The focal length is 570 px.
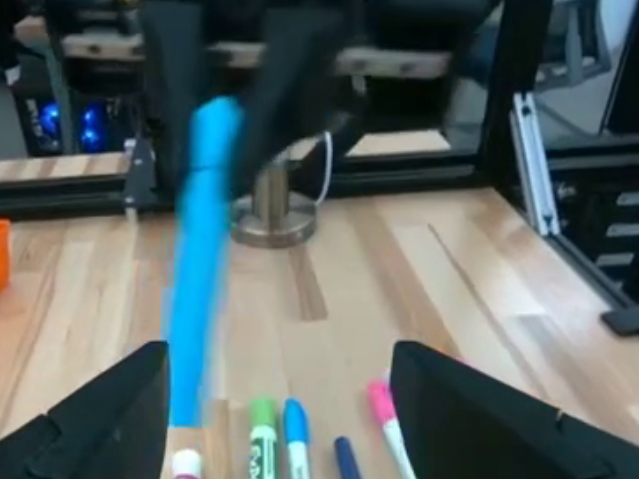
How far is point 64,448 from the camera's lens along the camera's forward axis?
0.198 ft

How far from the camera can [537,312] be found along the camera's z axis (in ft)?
1.625

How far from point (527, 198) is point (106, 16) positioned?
49.5 cm

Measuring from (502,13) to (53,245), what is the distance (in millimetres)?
511

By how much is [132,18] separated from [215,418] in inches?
10.10

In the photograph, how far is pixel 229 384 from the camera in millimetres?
407

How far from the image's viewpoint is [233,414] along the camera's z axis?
1.254 ft

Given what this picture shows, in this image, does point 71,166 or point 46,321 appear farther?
point 71,166

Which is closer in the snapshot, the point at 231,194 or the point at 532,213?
the point at 231,194

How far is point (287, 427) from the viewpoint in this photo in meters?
0.362

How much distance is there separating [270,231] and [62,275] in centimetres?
20.8

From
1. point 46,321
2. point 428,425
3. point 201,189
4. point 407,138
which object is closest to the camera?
point 428,425

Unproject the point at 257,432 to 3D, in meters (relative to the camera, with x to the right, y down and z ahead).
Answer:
(-0.039, 0.121, 0.351)

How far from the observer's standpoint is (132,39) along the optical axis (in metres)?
0.251

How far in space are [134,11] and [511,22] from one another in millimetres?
460

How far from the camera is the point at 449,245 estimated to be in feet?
1.919

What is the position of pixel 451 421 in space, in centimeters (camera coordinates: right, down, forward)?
(1.9, 2.7, 8.7)

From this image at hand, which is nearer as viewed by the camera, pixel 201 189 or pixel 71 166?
pixel 201 189

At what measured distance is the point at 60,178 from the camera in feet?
2.210

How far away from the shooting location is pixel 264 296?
502 millimetres

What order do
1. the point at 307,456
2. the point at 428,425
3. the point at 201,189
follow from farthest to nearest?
the point at 307,456 → the point at 201,189 → the point at 428,425

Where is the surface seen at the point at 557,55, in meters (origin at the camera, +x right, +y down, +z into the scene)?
(0.906, -0.711, 2.407)
